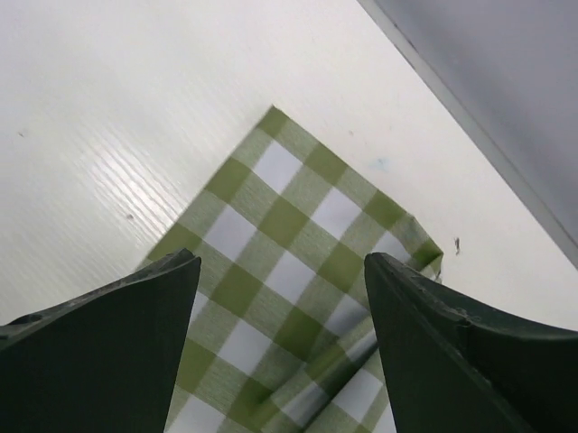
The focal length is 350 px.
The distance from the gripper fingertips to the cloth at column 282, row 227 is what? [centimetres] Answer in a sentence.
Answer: The cloth at column 282, row 227 is located 6.5 centimeters from the end effector's fingertips.
